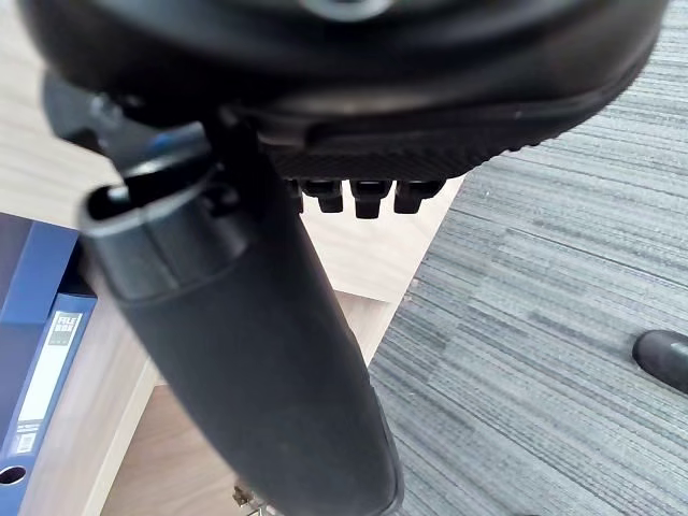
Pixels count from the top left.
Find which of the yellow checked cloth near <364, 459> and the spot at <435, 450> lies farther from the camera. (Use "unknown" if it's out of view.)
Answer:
unknown
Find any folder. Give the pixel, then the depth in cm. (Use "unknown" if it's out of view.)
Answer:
<32, 323>, 32 centimeters
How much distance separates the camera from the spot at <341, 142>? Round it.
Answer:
6 centimeters
